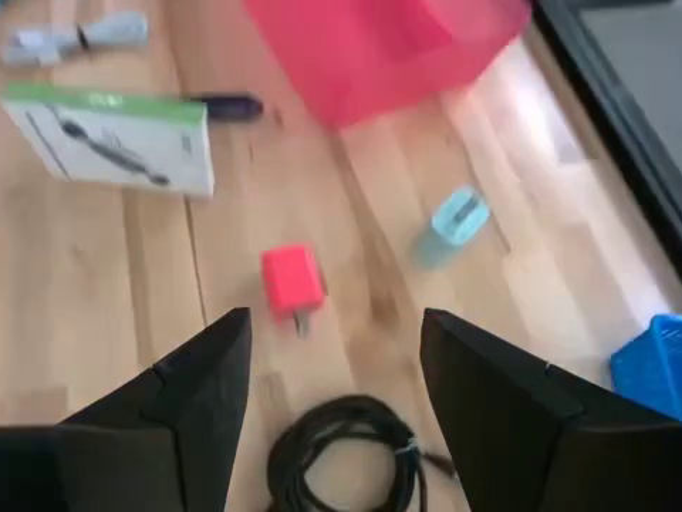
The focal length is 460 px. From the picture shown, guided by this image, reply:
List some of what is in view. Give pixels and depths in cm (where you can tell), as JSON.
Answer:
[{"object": "cable", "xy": [347, 444]}, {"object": "pale teal cube", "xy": [458, 216], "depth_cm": 31.5}, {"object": "pink cube", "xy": [291, 279], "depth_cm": 28.5}]

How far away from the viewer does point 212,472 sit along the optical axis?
0.245 ft

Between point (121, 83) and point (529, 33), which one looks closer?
point (121, 83)

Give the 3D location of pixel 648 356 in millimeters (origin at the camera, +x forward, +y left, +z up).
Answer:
(301, -189, -62)

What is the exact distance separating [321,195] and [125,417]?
303mm

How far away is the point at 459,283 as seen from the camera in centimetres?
34.4

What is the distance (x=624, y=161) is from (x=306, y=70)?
0.28 meters

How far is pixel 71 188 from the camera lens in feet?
1.04

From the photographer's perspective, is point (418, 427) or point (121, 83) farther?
point (121, 83)

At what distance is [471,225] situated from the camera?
0.31 m

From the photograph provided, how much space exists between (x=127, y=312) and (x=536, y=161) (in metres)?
0.34

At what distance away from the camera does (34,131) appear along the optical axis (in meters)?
0.27

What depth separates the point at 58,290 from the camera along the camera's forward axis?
289 millimetres

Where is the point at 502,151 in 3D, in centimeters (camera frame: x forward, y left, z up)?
(40.1, -13.4, 8.8)

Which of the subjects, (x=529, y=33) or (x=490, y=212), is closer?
(x=490, y=212)

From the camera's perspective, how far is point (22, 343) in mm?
272

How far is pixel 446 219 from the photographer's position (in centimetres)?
31.3

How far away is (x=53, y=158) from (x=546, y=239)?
1.192ft
